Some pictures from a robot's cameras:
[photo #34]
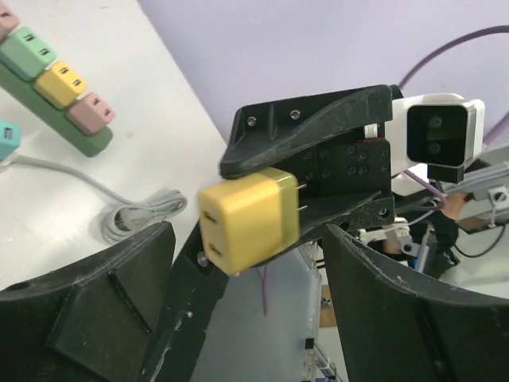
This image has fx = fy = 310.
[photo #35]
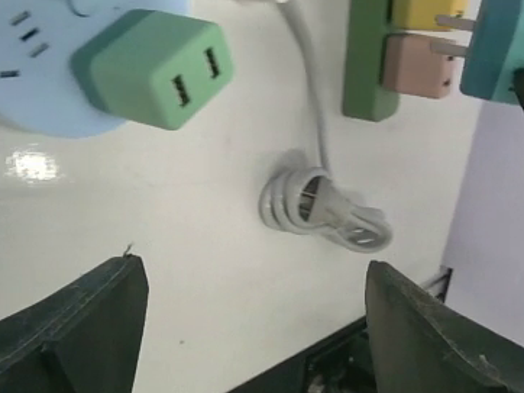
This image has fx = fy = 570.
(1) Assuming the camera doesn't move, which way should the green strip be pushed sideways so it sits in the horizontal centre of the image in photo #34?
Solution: Right.
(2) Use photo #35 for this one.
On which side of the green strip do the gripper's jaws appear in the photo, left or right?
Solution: Left.
